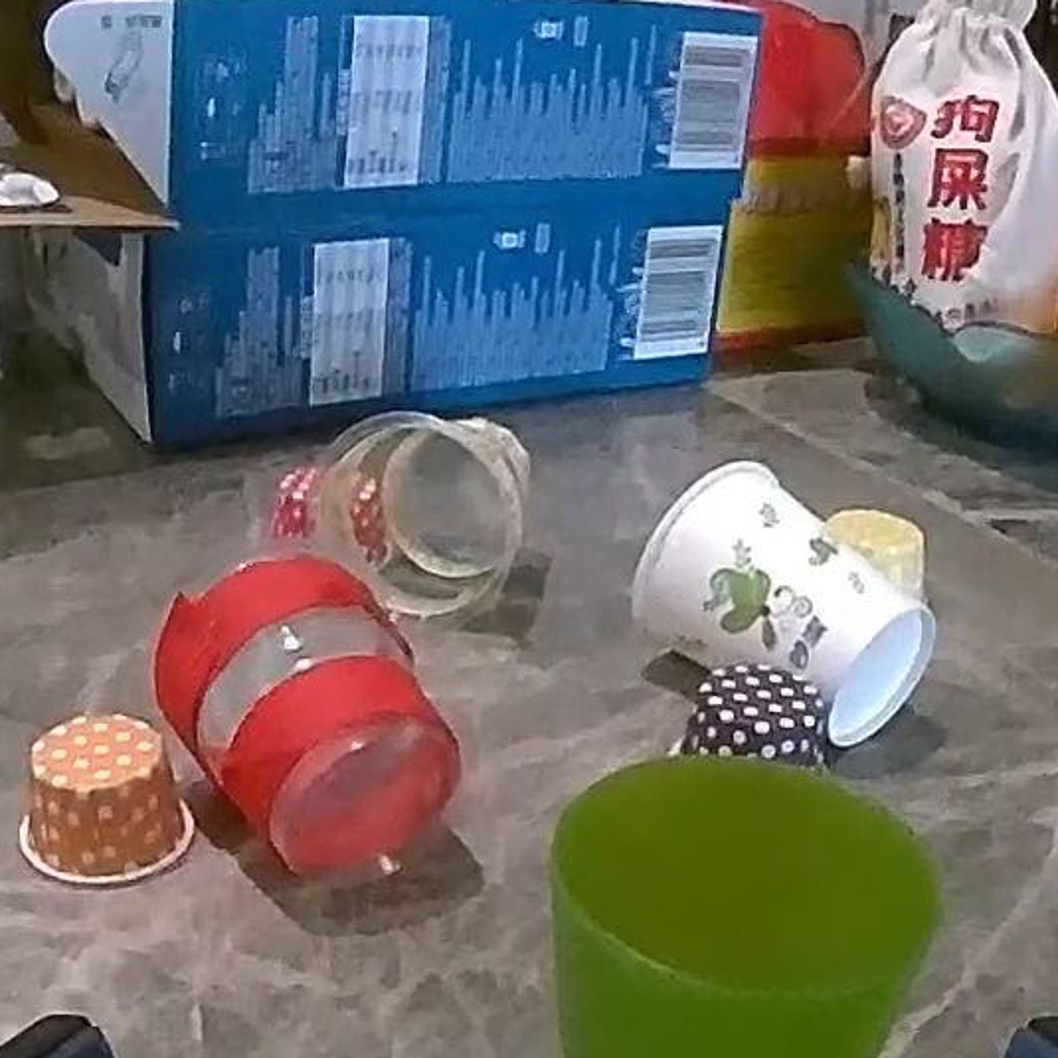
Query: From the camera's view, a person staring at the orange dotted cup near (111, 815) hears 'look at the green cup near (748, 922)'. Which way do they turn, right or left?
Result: Right
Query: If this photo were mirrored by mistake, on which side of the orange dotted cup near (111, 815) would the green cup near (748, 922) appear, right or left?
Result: Left
